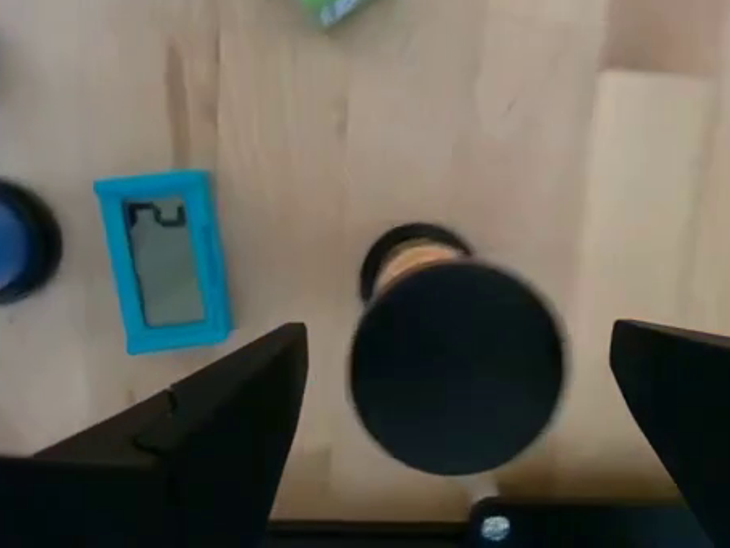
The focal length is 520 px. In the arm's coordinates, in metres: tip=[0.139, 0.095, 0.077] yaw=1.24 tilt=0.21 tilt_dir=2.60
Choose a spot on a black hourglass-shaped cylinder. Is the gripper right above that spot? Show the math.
Black hourglass-shaped cylinder: pixel (452, 355)
Going straight down, the gripper lands at: (470, 348)
Offset right in the picture ≈ -0.005 m
Offset up in the picture ≈ 0.002 m
Picture right, in the arm's axes = (cos(yaw), sin(yaw)) = (cos(1.24), sin(1.24)) = (0.325, 0.946)
Picture up, in the arm's axes = (-sin(yaw), cos(yaw)) = (-0.946, 0.325)
Move = offset right × picture right + offset up × picture up = -0.005 × (0.325, 0.946) + 0.002 × (-0.946, 0.325) = (-0.004, -0.004) m
New position = tip + move = (0.139, 0.095) + (-0.004, -0.004) = (0.135, 0.091) m
Length of the move = √((-0.004)² + (-0.004)²) = 0.006 m
Lined up (within 0.02 m)? 0.006 < 0.02, so yes
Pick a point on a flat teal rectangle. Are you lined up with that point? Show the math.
Flat teal rectangle: pixel (161, 262)
Going straight down, the gripper lands at: (470, 348)
Offset right in the picture ≈ -0.097 m
Offset up in the picture ≈ 0.006 m
Picture right, in the arm's axes = (cos(yaw), sin(yaw)) = (cos(1.24), sin(1.24)) = (0.325, 0.946)
Picture up, in the arm's axes = (-sin(yaw), cos(yaw)) = (-0.946, 0.325)
Move = offset right × picture right + offset up × picture up = -0.097 × (0.325, 0.946) + 0.006 × (-0.946, 0.325) = (-0.037, -0.090) m
New position = tip + move = (0.139, 0.095) + (-0.037, -0.090) = (0.102, 0.005) m
Length of the move = √((-0.037)² + (-0.090)²) = 0.097 m
Lined up (within 0.02 m)? 0.097 ≥ 0.02, so no
